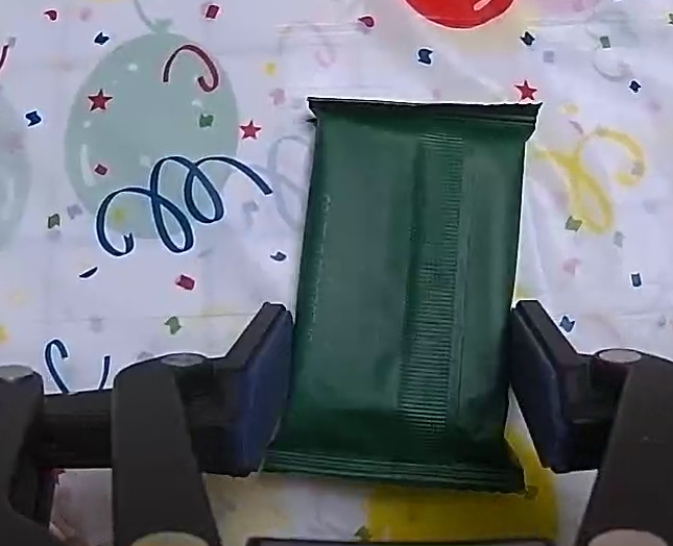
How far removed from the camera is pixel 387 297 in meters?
0.163

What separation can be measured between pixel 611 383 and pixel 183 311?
0.099 meters

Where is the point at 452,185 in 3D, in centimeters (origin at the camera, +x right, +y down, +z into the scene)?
(2.6, -1.9, 17.3)

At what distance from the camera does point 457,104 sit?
0.178m

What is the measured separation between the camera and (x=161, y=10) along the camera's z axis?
0.616ft

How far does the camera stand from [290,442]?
160 mm

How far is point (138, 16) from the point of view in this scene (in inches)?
7.36

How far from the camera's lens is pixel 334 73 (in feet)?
0.607

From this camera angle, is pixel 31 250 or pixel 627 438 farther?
pixel 31 250

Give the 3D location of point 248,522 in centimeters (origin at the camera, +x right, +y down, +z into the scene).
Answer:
(-1.9, 5.4, 16.1)

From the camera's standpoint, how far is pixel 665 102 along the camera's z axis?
18.6 cm

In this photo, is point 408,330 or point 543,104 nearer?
point 408,330

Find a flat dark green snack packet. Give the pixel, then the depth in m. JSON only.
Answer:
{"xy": [413, 264], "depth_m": 0.165}

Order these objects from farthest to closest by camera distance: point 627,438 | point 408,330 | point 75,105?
point 75,105, point 408,330, point 627,438

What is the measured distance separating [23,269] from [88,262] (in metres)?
0.016

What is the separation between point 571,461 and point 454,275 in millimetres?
61

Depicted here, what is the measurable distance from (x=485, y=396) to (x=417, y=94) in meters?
0.075

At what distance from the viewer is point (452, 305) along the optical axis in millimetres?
161
